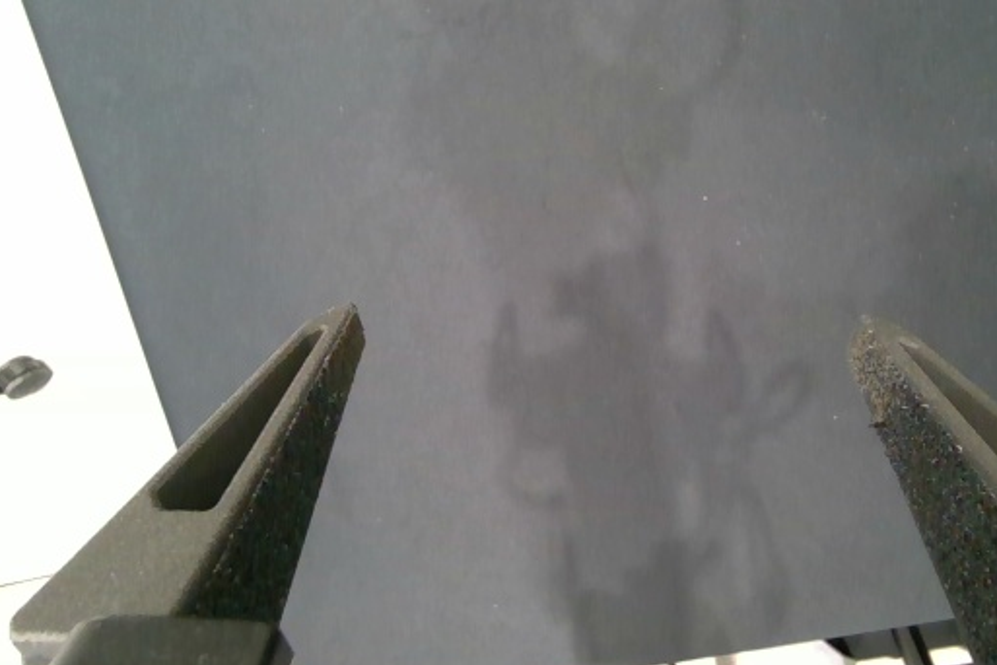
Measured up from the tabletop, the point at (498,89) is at zero centimetres.
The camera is thirty-three centimetres above the tabletop.
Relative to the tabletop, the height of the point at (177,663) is twenty-eight centimetres.
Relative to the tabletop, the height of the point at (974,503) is twenty-five centimetres.
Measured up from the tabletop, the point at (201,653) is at twenty-eight centimetres.
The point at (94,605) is twenty-eight centimetres above the tabletop.
